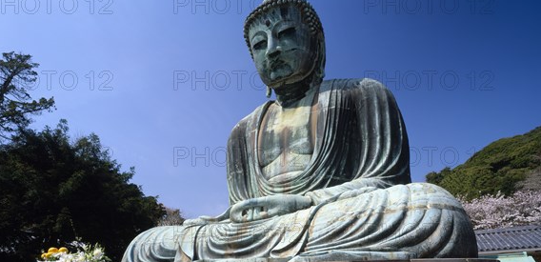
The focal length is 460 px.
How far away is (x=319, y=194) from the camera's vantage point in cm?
534

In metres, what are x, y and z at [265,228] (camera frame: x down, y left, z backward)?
(1.05, 0.06, -4.98)

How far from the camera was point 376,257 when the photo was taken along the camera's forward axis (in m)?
3.95

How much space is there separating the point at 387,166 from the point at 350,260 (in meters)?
2.29

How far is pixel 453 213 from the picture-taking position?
13.7 feet

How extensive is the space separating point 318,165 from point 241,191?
1.50m

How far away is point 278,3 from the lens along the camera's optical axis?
7126 mm

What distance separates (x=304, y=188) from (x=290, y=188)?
220 mm

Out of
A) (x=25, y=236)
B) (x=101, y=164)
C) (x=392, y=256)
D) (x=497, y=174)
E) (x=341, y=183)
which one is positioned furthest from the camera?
(x=497, y=174)

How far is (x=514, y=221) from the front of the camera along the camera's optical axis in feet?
74.7

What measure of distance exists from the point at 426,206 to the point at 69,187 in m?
16.1

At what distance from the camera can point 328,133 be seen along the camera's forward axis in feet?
20.6

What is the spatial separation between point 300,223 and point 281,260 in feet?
1.55

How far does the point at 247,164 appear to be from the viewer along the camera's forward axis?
23.5 ft

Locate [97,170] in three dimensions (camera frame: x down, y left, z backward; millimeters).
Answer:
(1694, 7501, -19877)

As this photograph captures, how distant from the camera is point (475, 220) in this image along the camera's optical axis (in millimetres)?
23634

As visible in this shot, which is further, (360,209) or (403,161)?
(403,161)

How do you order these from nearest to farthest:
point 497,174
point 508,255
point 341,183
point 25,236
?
1. point 341,183
2. point 508,255
3. point 25,236
4. point 497,174

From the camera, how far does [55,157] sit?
19177 mm

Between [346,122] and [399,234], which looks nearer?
[399,234]

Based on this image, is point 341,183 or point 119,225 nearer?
point 341,183

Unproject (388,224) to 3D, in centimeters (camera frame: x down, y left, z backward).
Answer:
(86, -109, -426)

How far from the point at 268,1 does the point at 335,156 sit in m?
2.75
